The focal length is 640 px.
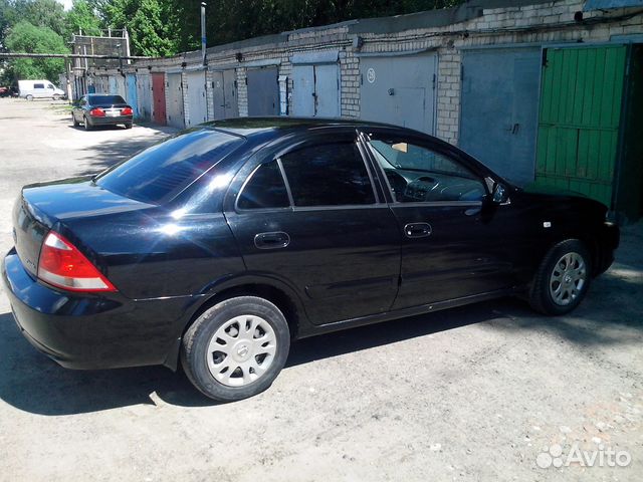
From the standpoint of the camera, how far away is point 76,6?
6606cm

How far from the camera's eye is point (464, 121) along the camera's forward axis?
1059 centimetres

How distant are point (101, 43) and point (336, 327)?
136 ft

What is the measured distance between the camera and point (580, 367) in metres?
4.29

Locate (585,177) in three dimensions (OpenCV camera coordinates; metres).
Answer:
(3.56, -0.86, 8.59)

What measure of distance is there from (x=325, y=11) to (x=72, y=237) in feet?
65.5

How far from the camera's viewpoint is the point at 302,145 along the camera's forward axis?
4008 millimetres

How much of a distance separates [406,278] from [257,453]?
1.60 meters

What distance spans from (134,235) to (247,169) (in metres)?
0.78

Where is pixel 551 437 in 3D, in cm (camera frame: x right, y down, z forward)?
(124, 106, 343)

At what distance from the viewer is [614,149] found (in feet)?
26.6

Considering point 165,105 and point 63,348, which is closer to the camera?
point 63,348

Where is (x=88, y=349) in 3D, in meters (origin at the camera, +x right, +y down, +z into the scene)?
(-1.24, 0.58, 3.38)

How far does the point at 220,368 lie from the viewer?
370 centimetres

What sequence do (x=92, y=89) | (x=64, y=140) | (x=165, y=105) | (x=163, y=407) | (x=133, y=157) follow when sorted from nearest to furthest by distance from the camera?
(x=163, y=407) < (x=133, y=157) < (x=64, y=140) < (x=165, y=105) < (x=92, y=89)

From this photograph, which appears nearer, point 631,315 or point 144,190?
point 144,190

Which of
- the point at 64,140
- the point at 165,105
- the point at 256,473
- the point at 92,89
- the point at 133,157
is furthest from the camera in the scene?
the point at 92,89

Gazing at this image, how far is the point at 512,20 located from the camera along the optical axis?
9398 millimetres

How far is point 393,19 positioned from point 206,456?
34.1 feet

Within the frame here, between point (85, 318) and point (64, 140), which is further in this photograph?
point (64, 140)

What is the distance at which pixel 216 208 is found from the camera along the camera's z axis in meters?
3.63

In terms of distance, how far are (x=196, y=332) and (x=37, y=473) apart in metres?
1.03

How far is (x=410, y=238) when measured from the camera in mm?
4246
